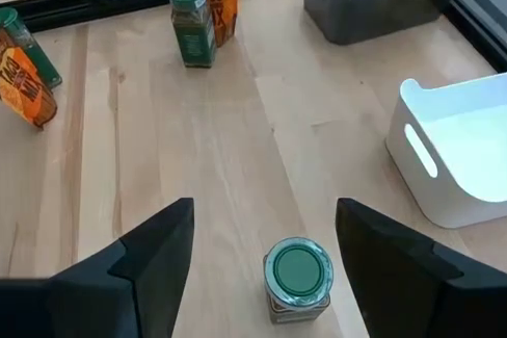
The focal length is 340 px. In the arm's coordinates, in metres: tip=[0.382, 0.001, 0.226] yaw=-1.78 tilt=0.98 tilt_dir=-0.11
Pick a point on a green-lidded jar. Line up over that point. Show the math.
Green-lidded jar: at (297, 275)
Spot straight below the gripper: (279, 294)
Error right in the picture ≈ 0.012 m
Error up in the picture ≈ 0.012 m
Picture right, in the arm's axes = (cos(yaw), sin(yaw)) = (cos(-1.78), sin(-1.78)) = (-0.208, -0.978)
Picture up, in the arm's axes = (-sin(yaw), cos(yaw)) = (0.978, -0.208)
Move = error right × picture right + error up × picture up = 0.012 × (-0.208, -0.978) + 0.012 × (0.978, -0.208) = (0.009, -0.014) m
Goal = tip + move = (0.382, 0.001) + (0.009, -0.014) = (0.391, -0.013) m
Distance to move = √(0.009² + (-0.014)²) = 0.017 m
Already lined up (within 0.02 m)? 0.017 < 0.02, so yes
